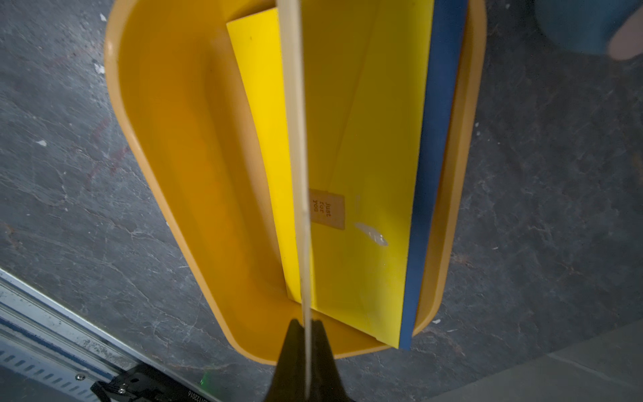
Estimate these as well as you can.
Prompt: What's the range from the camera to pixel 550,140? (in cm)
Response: 19.0 centimetres

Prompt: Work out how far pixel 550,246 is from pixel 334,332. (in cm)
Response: 25.2 centimetres

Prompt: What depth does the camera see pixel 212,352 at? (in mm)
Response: 279 millimetres

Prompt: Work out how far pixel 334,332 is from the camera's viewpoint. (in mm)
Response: 197 millimetres

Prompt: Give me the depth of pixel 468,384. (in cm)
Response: 36.8 centimetres

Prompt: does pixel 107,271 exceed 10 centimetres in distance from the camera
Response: yes

